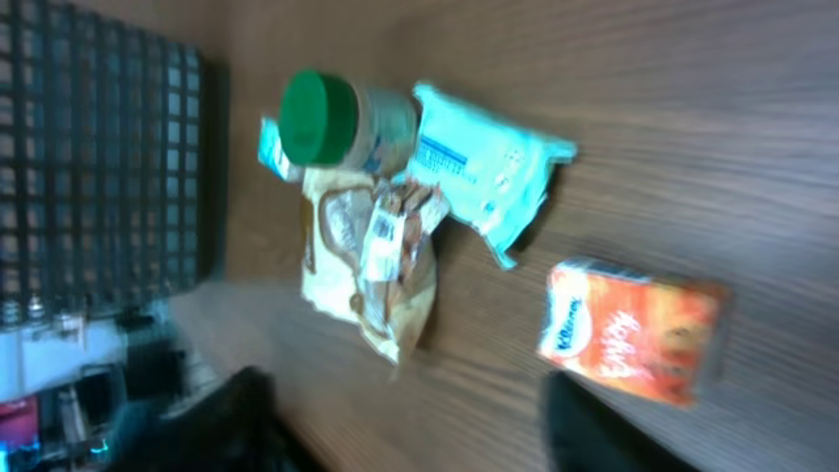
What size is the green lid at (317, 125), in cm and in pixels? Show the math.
Actual size ≈ 5.9 cm
Edges: (314, 164), (323, 73)
Apparent size = √((323 − 314)² + (164 − 73)²) = 91 px
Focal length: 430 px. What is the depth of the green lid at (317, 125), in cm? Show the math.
Depth = focal length × actual size / apparent size = 430 × 5.9 / 91 = 27.9 cm
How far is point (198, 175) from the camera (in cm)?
58.5
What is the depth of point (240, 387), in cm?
8.0
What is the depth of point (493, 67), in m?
0.277
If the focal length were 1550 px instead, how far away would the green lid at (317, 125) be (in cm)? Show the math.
Depth = focal length × actual size / apparent size = 1550 × 5.9 / 91 = 100.5 cm
